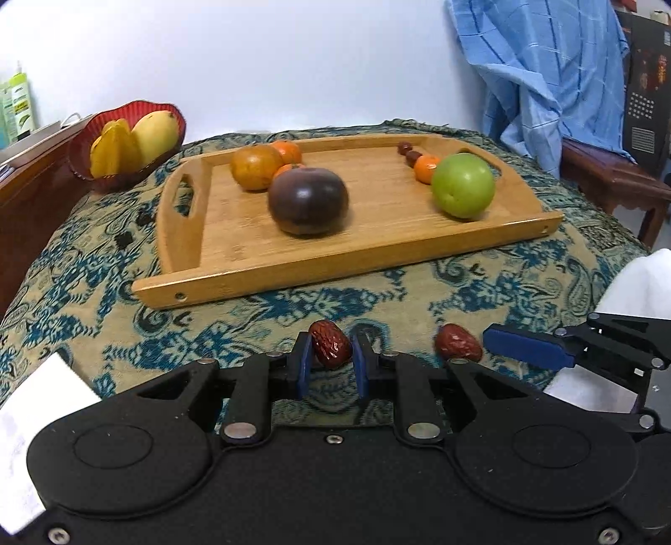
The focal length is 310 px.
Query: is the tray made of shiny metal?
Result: no, the tray looks like it's made of light brown wood.
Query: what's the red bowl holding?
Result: yellow fruit
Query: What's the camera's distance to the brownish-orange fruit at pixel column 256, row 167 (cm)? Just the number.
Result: 28.8
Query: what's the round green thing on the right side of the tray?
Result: a green apple
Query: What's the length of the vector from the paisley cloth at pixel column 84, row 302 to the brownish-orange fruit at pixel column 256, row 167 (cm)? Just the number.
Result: 20.5
